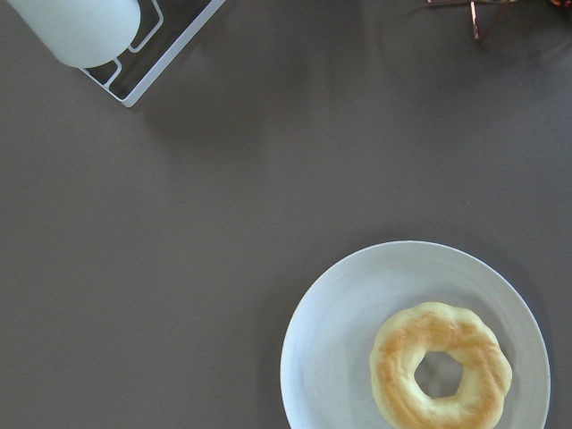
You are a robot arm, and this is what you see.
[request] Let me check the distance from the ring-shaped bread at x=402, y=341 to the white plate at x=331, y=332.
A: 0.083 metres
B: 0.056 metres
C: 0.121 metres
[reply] B: 0.056 metres
